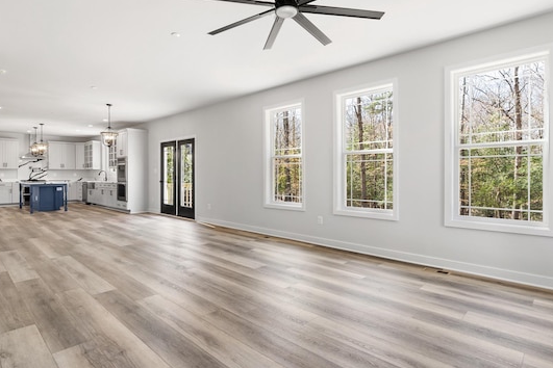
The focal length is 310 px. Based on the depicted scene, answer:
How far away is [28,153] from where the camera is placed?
1135cm

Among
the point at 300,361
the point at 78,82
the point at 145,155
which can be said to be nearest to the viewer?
the point at 300,361

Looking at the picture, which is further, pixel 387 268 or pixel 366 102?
pixel 366 102

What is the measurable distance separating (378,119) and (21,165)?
1272 cm

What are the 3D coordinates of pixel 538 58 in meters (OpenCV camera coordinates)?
(2.71, -1.30, 3.19)

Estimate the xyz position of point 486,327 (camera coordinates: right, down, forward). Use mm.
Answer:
(1541, 1054, 2319)

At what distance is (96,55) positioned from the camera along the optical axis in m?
4.09

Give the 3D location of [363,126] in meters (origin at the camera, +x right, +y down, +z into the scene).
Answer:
(1.29, -0.85, 4.58)

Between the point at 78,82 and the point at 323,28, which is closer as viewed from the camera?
the point at 323,28

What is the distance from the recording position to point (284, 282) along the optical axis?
10.6ft

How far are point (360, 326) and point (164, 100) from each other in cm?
595

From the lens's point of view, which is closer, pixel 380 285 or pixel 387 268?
pixel 380 285

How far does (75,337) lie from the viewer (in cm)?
212

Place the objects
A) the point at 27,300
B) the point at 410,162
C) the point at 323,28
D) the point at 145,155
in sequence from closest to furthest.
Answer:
the point at 27,300 < the point at 323,28 < the point at 410,162 < the point at 145,155

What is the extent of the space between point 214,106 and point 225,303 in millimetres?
5222

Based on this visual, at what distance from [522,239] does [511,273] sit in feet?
1.24

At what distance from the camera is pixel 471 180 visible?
366 centimetres

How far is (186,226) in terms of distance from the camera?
6.76 meters

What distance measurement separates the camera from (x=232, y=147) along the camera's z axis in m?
6.55

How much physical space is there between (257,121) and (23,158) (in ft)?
33.8

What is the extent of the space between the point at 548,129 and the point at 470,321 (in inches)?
84.1

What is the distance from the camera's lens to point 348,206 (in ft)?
15.6

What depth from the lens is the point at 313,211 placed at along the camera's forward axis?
16.7ft
